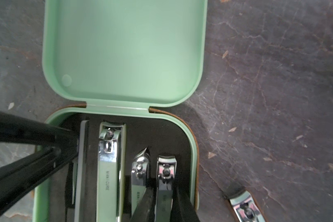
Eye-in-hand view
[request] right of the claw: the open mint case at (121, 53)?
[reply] no
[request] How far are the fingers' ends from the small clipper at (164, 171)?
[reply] about 1.8 cm
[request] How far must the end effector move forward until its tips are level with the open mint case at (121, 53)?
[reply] about 5.5 cm
